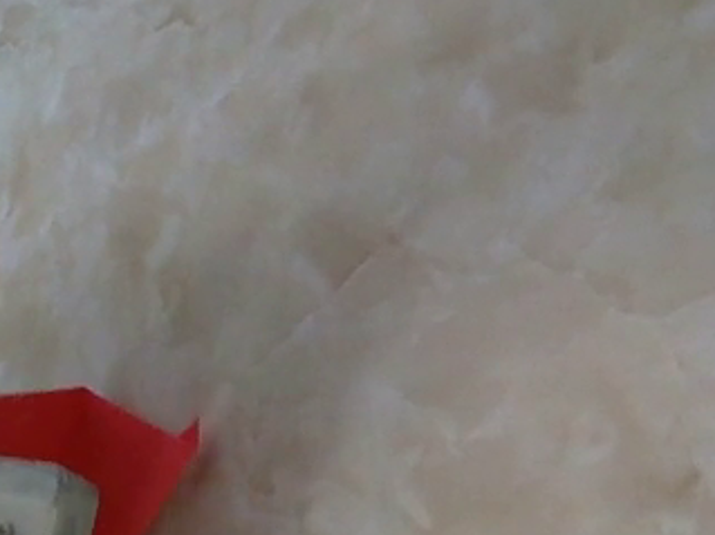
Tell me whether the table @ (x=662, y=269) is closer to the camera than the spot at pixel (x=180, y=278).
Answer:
yes
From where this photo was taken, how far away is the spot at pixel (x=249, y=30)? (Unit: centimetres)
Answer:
38.3 centimeters
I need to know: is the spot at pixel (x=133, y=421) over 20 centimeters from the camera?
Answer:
yes
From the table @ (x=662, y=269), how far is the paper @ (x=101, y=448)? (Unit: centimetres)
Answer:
21.4 centimeters
